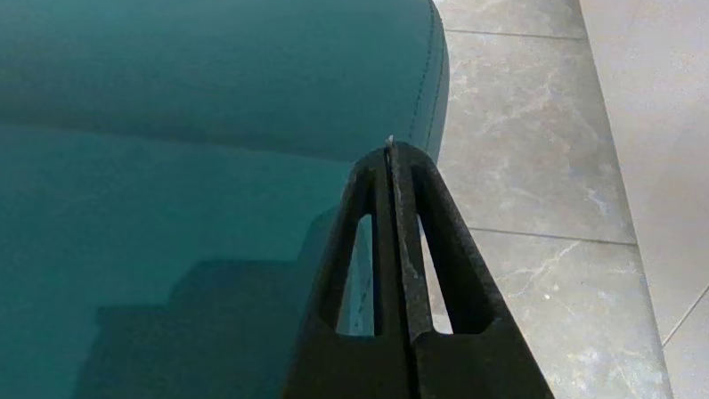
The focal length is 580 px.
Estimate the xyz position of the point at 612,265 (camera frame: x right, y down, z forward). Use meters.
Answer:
(0.386, 0.099, 0.864)

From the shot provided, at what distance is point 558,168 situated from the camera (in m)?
0.999

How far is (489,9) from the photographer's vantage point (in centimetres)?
133.2

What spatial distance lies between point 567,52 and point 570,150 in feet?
0.999

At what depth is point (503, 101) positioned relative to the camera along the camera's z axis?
3.691ft

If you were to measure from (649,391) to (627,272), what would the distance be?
18.1cm

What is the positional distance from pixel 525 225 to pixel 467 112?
284 millimetres

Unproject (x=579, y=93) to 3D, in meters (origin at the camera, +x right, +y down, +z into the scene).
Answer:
(0.445, -0.209, 1.133)

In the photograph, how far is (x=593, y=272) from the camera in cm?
85.9

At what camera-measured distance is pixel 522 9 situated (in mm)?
1330

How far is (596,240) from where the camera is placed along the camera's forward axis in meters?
0.898

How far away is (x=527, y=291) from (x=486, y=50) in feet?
1.988

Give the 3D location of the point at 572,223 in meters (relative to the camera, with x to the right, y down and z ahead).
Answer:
(0.348, 0.037, 0.922)

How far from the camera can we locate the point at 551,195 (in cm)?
96.0

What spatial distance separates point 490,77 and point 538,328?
57.3cm

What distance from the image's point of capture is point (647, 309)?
0.818 meters

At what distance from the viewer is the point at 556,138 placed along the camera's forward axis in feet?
3.447
